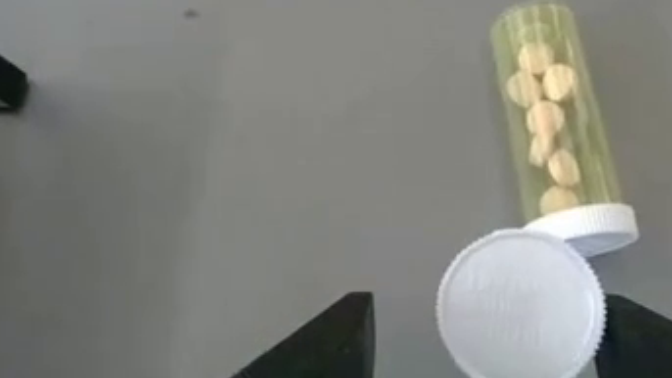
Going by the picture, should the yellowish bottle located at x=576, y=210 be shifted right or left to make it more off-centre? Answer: right
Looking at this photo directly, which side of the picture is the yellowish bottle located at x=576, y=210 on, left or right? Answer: right
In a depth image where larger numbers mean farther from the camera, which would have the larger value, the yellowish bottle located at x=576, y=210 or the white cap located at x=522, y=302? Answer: the yellowish bottle
